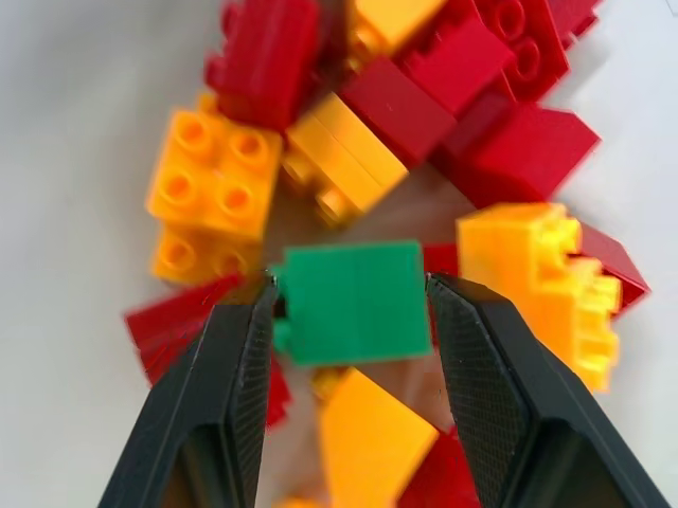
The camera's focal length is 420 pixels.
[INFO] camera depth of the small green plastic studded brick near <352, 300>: 10.6 centimetres
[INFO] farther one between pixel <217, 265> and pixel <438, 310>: pixel <217, 265>
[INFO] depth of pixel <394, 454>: 10.8 centimetres
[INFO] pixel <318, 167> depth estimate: 11.3 centimetres
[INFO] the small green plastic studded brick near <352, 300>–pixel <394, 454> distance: 4.2 centimetres
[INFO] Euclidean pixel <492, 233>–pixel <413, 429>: 5.6 centimetres
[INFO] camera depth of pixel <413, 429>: 11.0 centimetres
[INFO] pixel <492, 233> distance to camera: 10.9 centimetres
